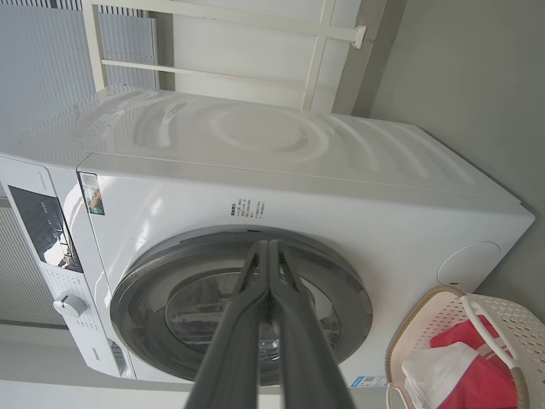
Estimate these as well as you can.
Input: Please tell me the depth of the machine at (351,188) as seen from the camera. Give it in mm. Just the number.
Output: 418
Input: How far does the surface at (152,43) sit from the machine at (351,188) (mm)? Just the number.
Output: 1098
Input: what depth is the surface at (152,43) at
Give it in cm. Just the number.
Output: 111.7
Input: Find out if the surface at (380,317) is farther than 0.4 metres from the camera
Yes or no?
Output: yes
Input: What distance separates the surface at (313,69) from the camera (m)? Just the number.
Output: 1.181
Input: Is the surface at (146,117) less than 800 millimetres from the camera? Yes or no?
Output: yes
